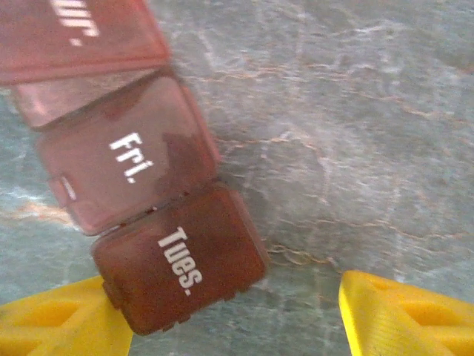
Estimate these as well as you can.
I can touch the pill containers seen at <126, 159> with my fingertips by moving 3cm left, 5cm up and 1cm back.
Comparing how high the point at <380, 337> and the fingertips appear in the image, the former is lower.
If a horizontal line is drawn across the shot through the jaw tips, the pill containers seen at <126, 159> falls above it.
